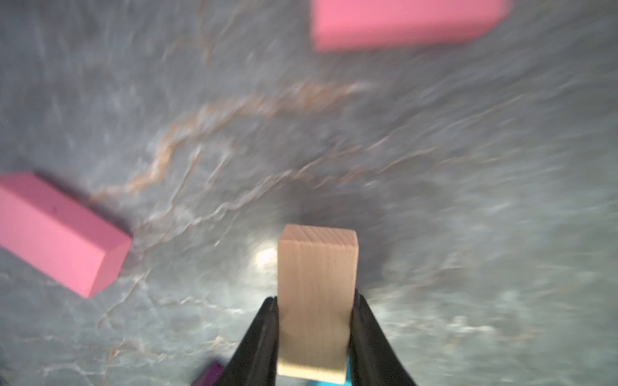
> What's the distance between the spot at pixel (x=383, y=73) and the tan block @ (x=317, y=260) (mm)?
About 73 mm
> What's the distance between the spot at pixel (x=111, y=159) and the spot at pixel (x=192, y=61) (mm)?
About 60 mm
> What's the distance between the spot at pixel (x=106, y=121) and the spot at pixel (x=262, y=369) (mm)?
About 119 mm
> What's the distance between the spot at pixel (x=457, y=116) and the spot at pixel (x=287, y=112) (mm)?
About 70 mm
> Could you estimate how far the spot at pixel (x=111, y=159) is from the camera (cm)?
About 10.4 cm
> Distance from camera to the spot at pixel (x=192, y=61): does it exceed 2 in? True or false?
True
